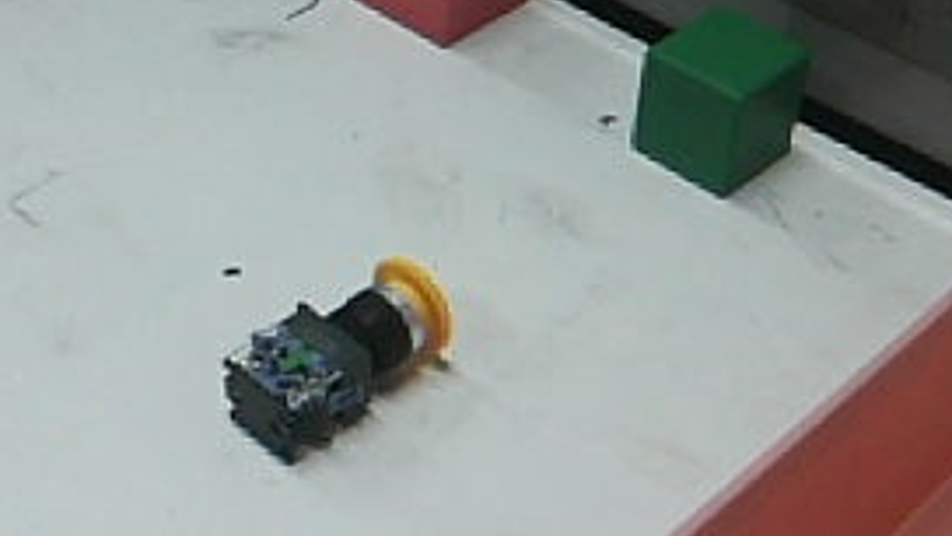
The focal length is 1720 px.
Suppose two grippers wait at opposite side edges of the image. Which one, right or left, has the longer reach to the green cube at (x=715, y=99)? left
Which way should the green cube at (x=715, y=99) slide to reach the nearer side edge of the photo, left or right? right
